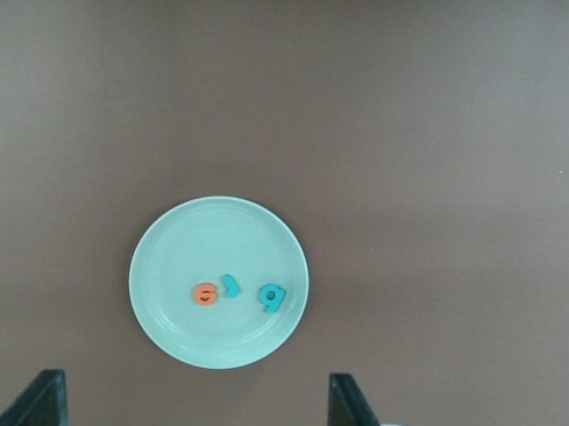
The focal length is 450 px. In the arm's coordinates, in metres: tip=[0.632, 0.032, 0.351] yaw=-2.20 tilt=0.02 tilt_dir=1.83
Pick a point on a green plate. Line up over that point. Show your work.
Green plate: at (205, 236)
Going straight down, the gripper lands at: (223, 231)
Offset right in the picture ≈ -0.020 m
Offset up in the picture ≈ -0.006 m
Picture right, in the arm's axes = (cos(yaw), sin(yaw)) = (cos(-2.20), sin(-2.20)) = (-0.589, -0.808)
Picture up, in the arm's axes = (-sin(yaw), cos(yaw)) = (0.808, -0.589)
Move = offset right × picture right + offset up × picture up = -0.020 × (-0.589, -0.808) + (-0.006) × (0.808, -0.589) = (0.007, 0.020) m
Target = tip + move = (0.632, 0.032) + (0.007, 0.020) = (0.639, 0.052) m
Distance to move = √(0.007² + 0.020²) = 0.021 m
Already lined up (within 0.02 m)? 0.021 ≥ 0.02, so no
